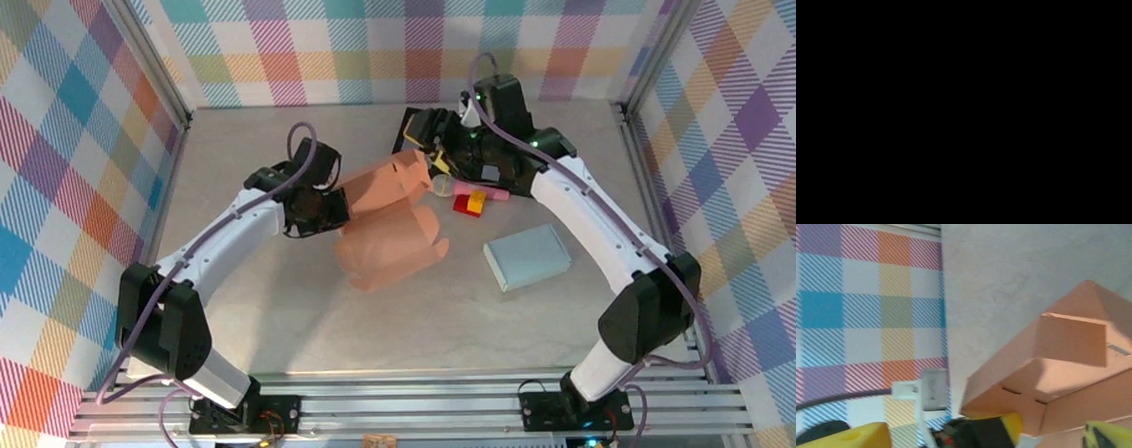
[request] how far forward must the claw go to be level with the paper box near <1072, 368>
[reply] Roughly 132 millimetres.
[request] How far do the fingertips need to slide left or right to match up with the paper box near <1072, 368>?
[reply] I'd say 80 millimetres right.
